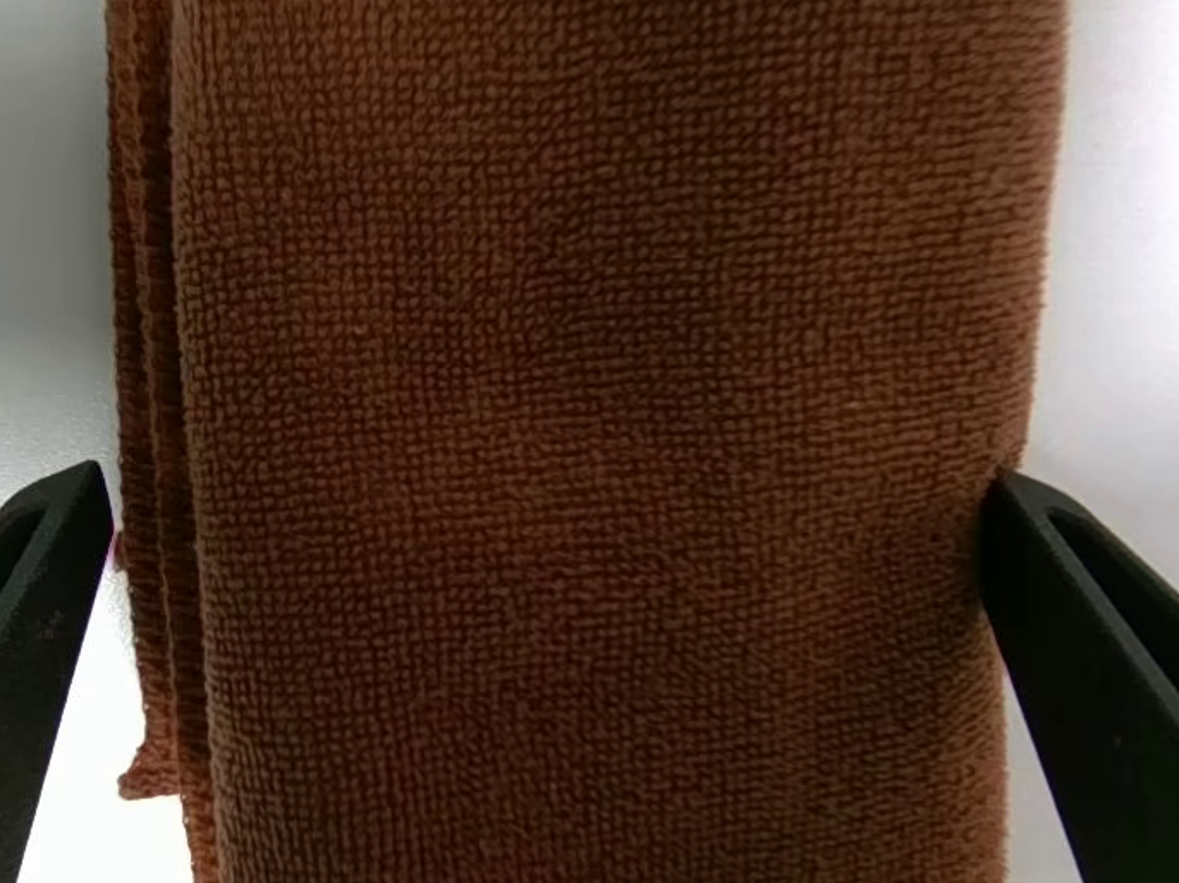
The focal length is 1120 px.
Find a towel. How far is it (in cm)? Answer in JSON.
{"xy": [581, 191], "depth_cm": 9.5}
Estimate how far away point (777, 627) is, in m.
0.11
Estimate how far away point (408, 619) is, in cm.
11.4
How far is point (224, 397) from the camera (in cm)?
11.0
